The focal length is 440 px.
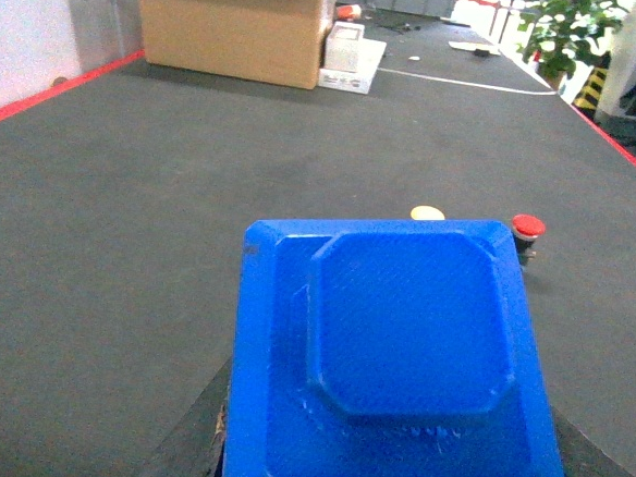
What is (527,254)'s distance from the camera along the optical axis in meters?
0.55

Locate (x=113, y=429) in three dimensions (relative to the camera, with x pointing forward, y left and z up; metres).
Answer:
(0.355, 0.167, -0.157)

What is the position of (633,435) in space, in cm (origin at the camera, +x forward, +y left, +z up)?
(38.6, -28.9, -18.1)

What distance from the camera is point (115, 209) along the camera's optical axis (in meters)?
0.62

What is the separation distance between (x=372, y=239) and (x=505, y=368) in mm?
27

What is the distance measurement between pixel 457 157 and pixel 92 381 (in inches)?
30.57

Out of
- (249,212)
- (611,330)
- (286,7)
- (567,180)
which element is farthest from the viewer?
(286,7)

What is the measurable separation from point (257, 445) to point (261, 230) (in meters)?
0.03

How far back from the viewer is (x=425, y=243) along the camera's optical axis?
0.224 feet

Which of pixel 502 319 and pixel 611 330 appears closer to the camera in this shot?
pixel 502 319

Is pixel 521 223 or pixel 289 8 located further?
pixel 289 8

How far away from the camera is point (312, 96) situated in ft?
3.74

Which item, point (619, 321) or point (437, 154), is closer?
point (619, 321)

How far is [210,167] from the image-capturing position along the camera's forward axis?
75.6 cm

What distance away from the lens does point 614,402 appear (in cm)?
41.4

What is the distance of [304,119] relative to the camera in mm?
996

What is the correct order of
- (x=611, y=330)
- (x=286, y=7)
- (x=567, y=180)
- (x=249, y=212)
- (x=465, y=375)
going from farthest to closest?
(x=286, y=7) > (x=567, y=180) > (x=249, y=212) > (x=611, y=330) > (x=465, y=375)

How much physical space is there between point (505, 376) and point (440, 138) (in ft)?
3.27

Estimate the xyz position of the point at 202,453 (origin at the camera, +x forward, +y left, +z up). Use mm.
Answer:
(63, 17, -31)

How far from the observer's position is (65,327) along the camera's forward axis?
0.43 metres

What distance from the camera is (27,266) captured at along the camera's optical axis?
502mm

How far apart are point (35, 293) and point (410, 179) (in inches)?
23.44

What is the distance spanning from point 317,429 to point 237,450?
11mm
